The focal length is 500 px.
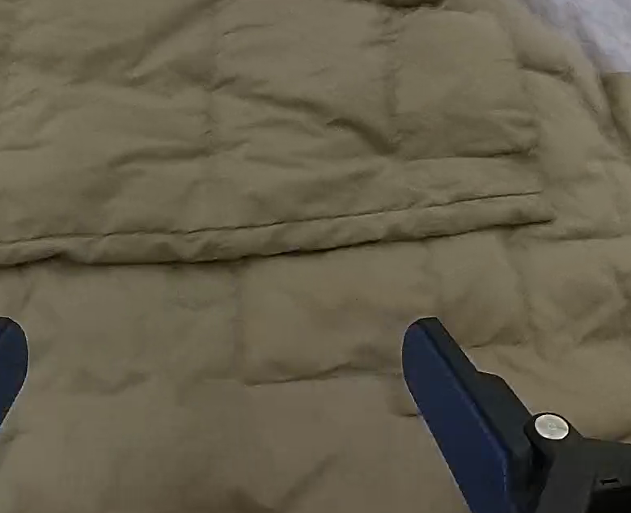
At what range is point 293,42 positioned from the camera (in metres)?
0.24

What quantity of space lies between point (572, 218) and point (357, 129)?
0.440 ft

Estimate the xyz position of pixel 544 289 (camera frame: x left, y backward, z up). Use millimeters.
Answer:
(-114, -232, -19)

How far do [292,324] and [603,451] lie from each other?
0.13 meters

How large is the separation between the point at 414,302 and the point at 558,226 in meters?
0.10

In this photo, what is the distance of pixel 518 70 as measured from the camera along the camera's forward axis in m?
0.27

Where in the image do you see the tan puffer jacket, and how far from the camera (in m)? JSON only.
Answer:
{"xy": [194, 133], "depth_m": 0.200}

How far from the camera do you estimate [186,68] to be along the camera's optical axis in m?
0.21

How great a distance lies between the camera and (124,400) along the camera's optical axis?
0.16 meters

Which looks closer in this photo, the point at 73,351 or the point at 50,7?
the point at 73,351

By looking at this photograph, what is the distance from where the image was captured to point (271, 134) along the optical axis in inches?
8.35

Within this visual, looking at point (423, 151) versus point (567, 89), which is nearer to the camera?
point (423, 151)

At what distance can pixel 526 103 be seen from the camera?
265mm

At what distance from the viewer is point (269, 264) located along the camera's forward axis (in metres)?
0.20

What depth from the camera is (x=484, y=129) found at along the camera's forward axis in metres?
0.26

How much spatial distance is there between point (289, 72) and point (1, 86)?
134 millimetres

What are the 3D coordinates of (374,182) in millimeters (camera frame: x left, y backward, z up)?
(-27, -223, 32)
